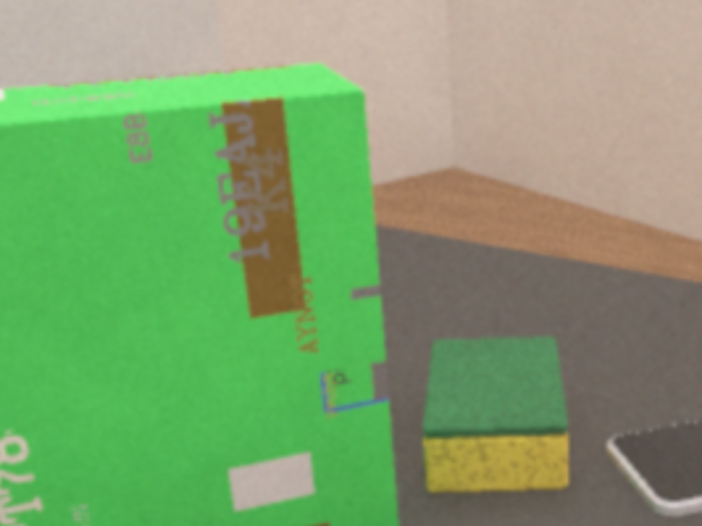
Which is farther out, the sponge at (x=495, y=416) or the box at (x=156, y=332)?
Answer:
the sponge
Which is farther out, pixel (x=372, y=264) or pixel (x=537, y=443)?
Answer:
pixel (x=537, y=443)
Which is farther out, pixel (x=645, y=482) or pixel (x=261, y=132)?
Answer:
pixel (x=645, y=482)
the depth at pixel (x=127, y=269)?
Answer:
about 16.4 inches
